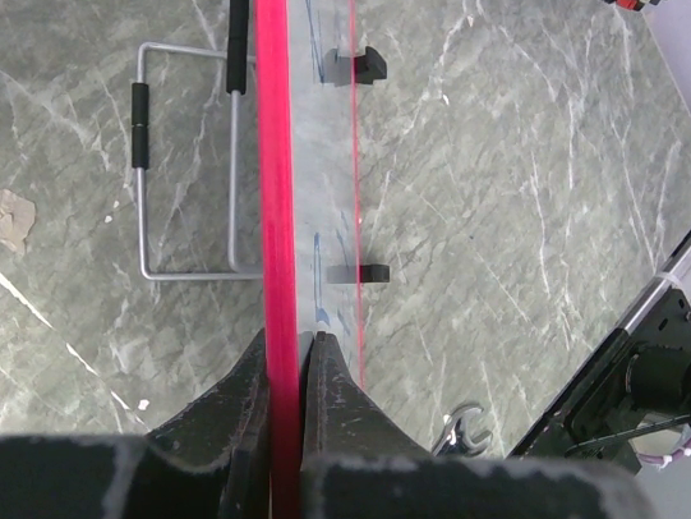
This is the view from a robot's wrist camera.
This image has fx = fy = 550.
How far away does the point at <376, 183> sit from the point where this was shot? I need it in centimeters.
Roughly 43.2 centimeters
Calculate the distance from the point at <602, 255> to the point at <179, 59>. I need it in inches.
Roughly 16.6 inches
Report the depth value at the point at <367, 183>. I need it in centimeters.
Roughly 42.8 centimeters
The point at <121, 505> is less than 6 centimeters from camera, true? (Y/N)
Y
